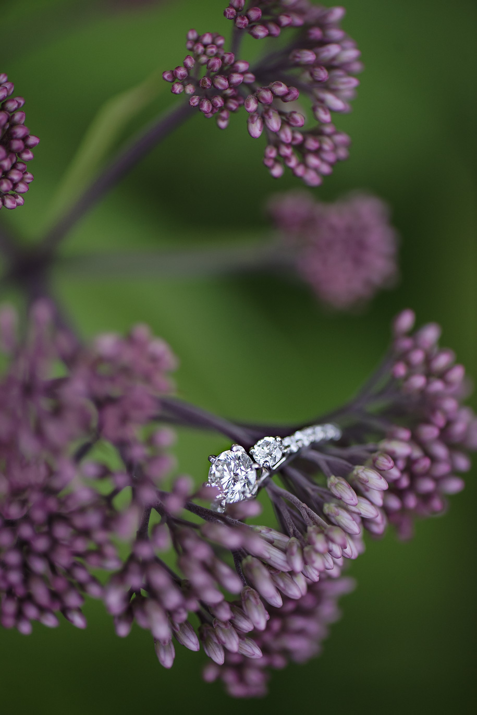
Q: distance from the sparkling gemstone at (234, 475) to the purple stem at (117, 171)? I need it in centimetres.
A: Around 4.5 cm, point to point.
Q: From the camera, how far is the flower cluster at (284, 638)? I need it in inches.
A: Depth: 4.4 in.
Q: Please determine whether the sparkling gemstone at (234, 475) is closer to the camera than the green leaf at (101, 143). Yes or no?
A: Yes
